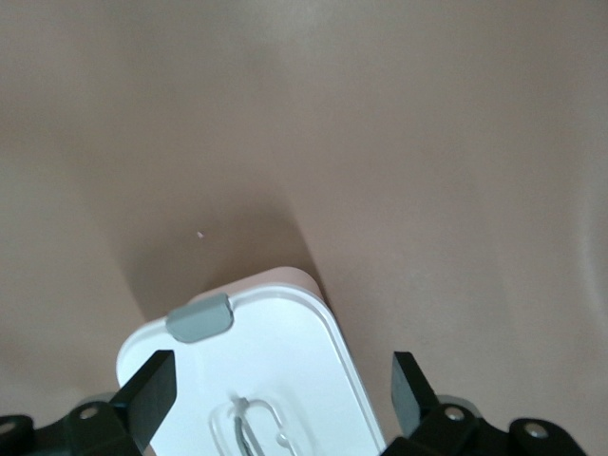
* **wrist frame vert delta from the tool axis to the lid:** down by 11 cm
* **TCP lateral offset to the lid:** left by 3 cm
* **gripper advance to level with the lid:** 19 cm
